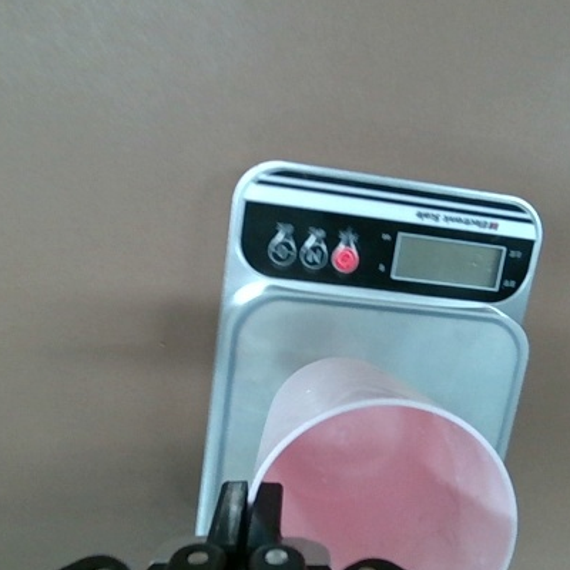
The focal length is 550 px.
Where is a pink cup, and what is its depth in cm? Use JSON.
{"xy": [386, 476], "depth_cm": 21.9}
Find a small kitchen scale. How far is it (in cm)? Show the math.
Pixel: (399, 274)
Endpoints: (217, 345), (522, 378)
Size in pixels = √((522 - 217)² + (378 - 345)²) = 307 px
Physical size ≈ 14.4 cm
Depth = focal length × physical size / size in pixels = 550 × 14.4 / 307 = 25.8 cm
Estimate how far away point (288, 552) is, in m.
0.120
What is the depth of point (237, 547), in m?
0.130
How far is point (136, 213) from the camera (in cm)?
25.1
